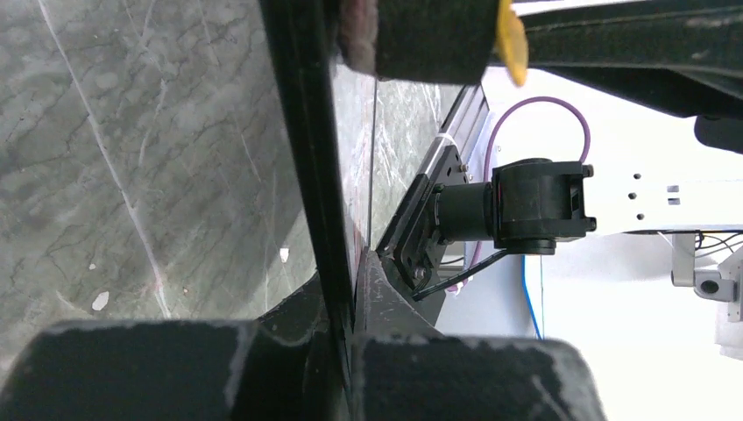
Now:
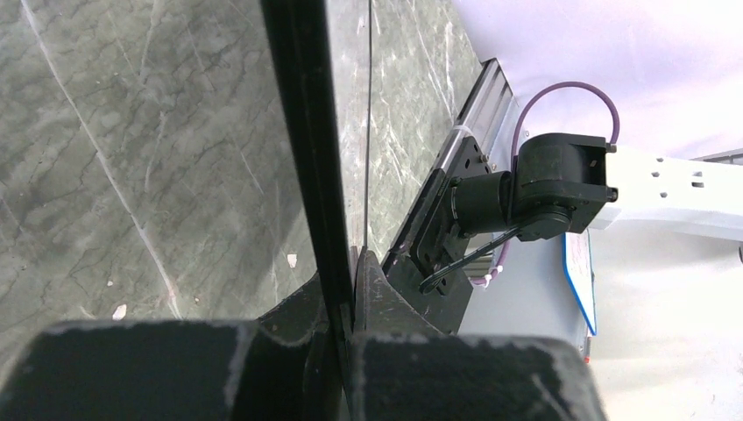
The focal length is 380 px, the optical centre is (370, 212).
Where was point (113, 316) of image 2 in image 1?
[93, 304]
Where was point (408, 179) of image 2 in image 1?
[396, 181]
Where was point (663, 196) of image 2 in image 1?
[640, 217]
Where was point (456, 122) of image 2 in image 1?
[441, 129]
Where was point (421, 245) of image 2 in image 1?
[405, 248]
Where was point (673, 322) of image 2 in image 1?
[606, 336]
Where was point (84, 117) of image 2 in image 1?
[77, 73]
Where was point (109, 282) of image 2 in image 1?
[92, 266]
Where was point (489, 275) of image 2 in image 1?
[461, 283]
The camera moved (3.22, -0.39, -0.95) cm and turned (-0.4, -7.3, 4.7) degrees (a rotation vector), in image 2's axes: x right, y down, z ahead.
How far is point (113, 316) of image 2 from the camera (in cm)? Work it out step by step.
Same point in image 1: (93, 304)
Lens distortion: small
Without the rotation = (93, 304) rotated by (0.4, 7.3, -4.7) degrees = (169, 313)
Disparity in x = 169 - 113 = 56 px
Pixels from centre = 169 - 370 = -201 px
Depth = (focal length * move right - pixels from centre * move ahead) / disparity = (380 * 3.22 - (-201) * (-0.95)) / 56 = (1223.6 - 190.95) / 56 = 1032.65 / 56 = 18.4 cm
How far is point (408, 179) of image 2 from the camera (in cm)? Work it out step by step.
Same point in image 1: (396, 181)
Lens distortion: small
Without the rotation = (396, 181) rotated by (0.4, 7.3, -4.7) degrees = (443, 174)
Disparity in x = 443 - 408 = 35 px
Pixels from centre = 443 - 370 = 73 px
Depth = (focal length * move right - pixels from centre * move ahead) / disparity = (380 * 3.22 - 73 * (-0.95)) / 35 = (1223.6 - (-69.35)) / 35 = 1292.95 / 35 = 36.9 cm
